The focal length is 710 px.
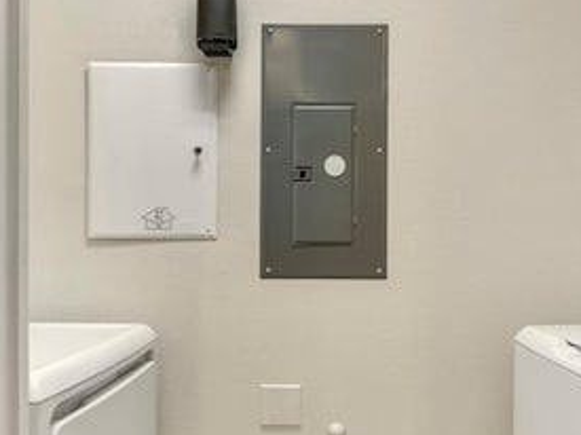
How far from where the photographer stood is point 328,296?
6.43ft

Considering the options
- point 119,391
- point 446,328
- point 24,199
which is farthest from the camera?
point 446,328

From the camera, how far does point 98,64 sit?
199 centimetres

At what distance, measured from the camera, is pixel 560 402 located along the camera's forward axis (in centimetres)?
143

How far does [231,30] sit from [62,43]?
49 cm

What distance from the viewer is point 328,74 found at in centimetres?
196

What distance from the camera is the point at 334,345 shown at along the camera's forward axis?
1957 millimetres

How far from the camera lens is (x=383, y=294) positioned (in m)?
1.95

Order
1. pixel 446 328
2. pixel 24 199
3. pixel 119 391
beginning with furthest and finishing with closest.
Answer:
pixel 446 328, pixel 119 391, pixel 24 199

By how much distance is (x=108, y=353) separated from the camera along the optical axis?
1.44m

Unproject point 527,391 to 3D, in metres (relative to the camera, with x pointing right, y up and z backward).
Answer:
(0.57, -0.42, -1.67)

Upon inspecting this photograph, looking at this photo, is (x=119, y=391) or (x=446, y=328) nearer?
(x=119, y=391)

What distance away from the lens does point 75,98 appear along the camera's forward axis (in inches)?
79.0

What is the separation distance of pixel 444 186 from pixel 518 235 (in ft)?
0.81

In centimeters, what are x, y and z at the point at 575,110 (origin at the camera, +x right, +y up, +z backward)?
(80, 30, -194)

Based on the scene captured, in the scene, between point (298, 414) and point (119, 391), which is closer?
point (119, 391)

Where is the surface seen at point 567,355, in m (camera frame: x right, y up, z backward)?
(0.57, -0.28, -1.42)

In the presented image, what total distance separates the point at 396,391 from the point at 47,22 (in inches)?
55.1

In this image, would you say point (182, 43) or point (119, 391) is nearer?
point (119, 391)

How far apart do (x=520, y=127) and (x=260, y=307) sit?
34.5 inches

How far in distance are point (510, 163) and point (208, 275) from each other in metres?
0.89

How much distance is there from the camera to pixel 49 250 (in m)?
2.00

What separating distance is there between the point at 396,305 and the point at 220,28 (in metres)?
0.87
